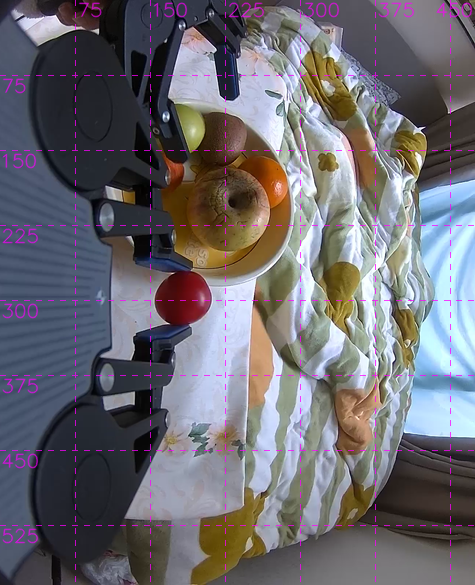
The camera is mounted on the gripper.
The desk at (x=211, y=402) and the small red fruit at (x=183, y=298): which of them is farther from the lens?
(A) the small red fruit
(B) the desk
B
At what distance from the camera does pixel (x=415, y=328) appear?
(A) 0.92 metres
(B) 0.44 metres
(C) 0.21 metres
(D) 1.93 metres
A
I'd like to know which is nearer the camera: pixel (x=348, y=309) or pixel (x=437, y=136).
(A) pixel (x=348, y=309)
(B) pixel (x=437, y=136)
A
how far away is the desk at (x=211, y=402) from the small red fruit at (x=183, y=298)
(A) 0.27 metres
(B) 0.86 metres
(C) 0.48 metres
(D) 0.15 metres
D
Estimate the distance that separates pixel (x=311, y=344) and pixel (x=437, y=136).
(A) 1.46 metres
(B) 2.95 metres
A
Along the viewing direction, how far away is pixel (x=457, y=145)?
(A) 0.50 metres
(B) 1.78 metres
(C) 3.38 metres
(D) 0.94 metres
D
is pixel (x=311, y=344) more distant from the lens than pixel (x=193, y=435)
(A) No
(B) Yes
B
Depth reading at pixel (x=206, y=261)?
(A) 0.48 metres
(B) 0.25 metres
B
